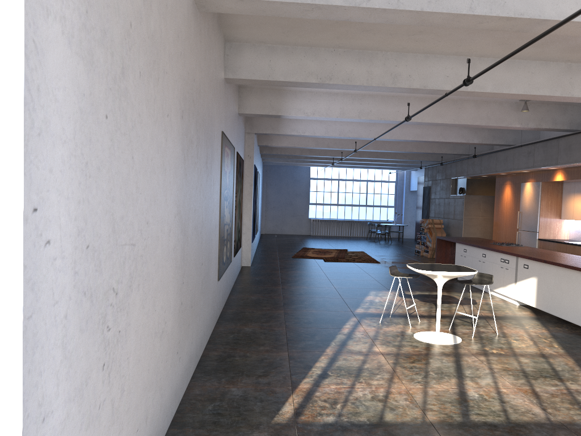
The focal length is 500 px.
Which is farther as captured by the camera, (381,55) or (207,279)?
(381,55)

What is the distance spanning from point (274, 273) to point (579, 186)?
24.4 feet

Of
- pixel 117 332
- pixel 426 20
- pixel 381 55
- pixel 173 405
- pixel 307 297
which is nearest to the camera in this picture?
pixel 117 332

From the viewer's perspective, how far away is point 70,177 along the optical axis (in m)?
1.82

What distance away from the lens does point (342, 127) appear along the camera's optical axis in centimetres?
1310

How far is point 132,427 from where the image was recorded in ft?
9.14

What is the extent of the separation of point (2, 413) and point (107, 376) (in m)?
0.82

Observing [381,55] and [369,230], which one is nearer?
[381,55]

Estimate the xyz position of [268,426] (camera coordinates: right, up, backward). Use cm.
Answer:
(-34, -153, -392)

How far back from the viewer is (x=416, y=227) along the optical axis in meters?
24.7

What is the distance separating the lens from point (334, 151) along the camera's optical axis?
18.8 meters

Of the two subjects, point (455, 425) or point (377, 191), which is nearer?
point (455, 425)

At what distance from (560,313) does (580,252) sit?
3630 millimetres

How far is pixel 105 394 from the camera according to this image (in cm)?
230

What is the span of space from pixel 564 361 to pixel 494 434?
2463 millimetres

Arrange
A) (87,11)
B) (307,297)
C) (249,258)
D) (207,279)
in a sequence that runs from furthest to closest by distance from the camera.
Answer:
(249,258)
(307,297)
(207,279)
(87,11)

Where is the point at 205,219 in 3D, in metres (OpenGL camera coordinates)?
(-1.18, 0.11, -5.55)

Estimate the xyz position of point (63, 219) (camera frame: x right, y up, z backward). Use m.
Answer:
(-0.88, 0.03, -1.78)

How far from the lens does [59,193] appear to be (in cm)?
174

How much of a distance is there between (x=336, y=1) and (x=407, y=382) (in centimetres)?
363

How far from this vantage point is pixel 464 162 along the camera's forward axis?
16.0 meters

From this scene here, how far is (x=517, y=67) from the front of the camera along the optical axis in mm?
7461

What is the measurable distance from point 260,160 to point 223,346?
14807mm
